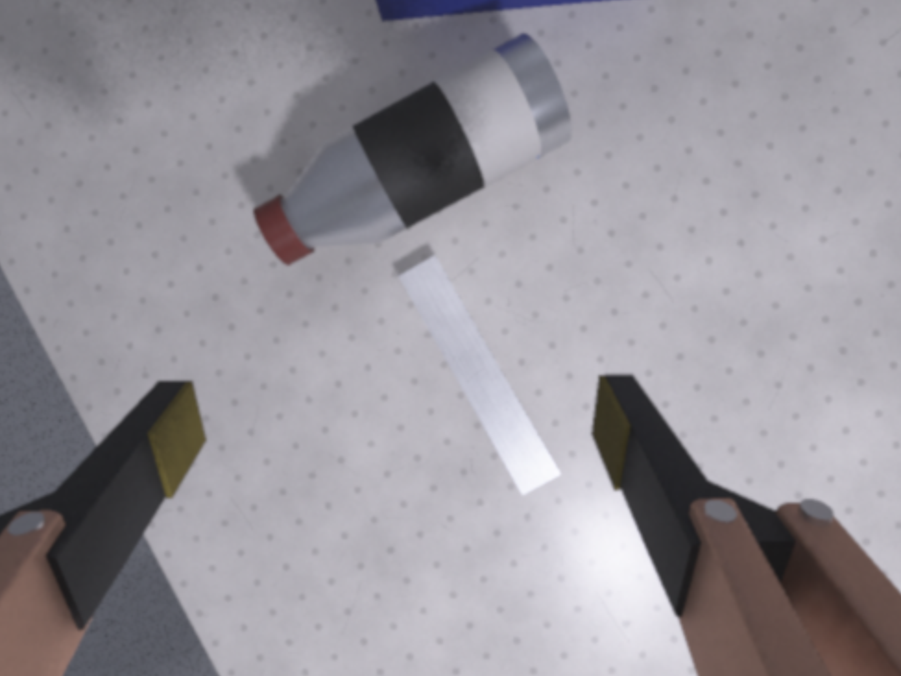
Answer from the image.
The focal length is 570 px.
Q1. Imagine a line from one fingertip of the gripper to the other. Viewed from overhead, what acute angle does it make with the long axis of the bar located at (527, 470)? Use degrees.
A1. 61°

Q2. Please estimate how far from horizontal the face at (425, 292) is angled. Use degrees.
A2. 0°

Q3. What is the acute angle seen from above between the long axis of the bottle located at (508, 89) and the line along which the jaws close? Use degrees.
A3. 27°

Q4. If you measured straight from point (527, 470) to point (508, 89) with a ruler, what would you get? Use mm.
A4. 171 millimeters

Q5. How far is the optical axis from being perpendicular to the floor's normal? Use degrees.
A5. 87°

